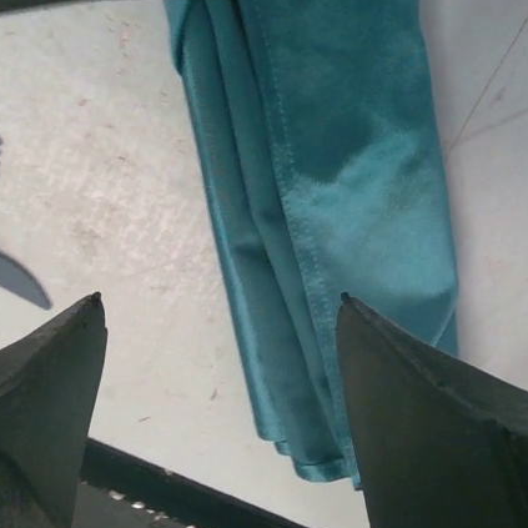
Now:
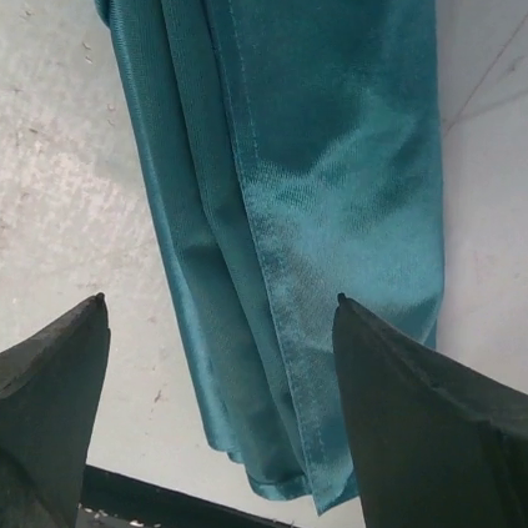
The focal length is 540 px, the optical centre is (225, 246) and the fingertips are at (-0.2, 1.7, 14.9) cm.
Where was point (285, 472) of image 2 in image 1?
[325, 454]
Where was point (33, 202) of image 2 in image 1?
[118, 216]
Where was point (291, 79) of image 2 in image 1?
[316, 108]
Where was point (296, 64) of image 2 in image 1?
[320, 97]
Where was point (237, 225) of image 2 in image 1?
[278, 227]
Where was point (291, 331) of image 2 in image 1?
[325, 319]
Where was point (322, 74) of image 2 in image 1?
[340, 103]
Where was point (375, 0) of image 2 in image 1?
[376, 47]
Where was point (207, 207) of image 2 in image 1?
[254, 213]
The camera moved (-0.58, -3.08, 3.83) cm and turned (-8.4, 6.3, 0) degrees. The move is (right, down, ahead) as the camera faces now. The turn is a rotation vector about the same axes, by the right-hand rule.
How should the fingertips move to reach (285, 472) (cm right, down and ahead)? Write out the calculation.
In image 1: (325, 454)
Lens distortion: small
Corrected for the turn = (325, 454) rotated by (8.4, -6.3, 0) degrees = (262, 365)
Disparity in y = 365 - 472 = -107 px
Pixels from centre = 365 - 246 = 119 px
Depth = (focal length * move down - pixels from centre * move ahead) / disparity = (540 * (-3.08) - 119 * 3.83) / (-107) = (-1663.2 - 455.77) / (-107) = -2118.97 / (-107) = 19.8 cm
Right of the camera = (x - centre x) * depth / focal length = (285 - 225) * 19.8 / 540 = 2.2 cm
Down from the camera = (y - centre y) * depth / focal length = (472 - 246) * 19.8 / 540 = 8.3 cm
Offset = (right, down, depth) - fingertips = (2.2, 8.3, 19.8) - (-0.2, 1.7, 14.9) = (2.4, 6.6, 4.9) cm
Between the fingers? no
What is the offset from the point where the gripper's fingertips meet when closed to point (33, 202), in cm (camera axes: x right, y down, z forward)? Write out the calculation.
In image 1: (118, 216)
Lens distortion: small
Corrected for the turn = (118, 216) rotated by (8.4, -6.3, 0) degrees = (52, 133)
Disparity in y = 133 - 202 = -69 px
Pixels from centre = 133 - 246 = -113 px
Depth = (focal length * move down - pixels from centre * move ahead) / disparity = (540 * (-3.08) - (-113) * 3.83) / (-69) = (-1663.2 - (-432.79)) / (-69) = -1230.41 / (-69) = 17.8 cm
Right of the camera = (x - centre x) * depth / focal length = (33 - 225) * 17.8 / 540 = -6.3 cm
Down from the camera = (y - centre y) * depth / focal length = (202 - 246) * 17.8 / 540 = -1.5 cm
Offset = (right, down, depth) - fingertips = (-6.3, -1.5, 17.8) - (-0.2, 1.7, 14.9) = (-6.1, -3.2, 2.9) cm
Between the fingers? no
